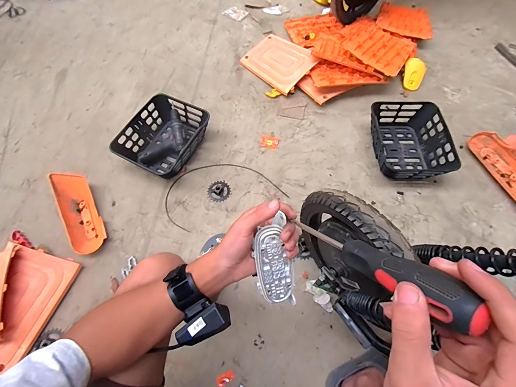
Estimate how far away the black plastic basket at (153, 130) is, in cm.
102.0
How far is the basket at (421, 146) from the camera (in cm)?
101.9
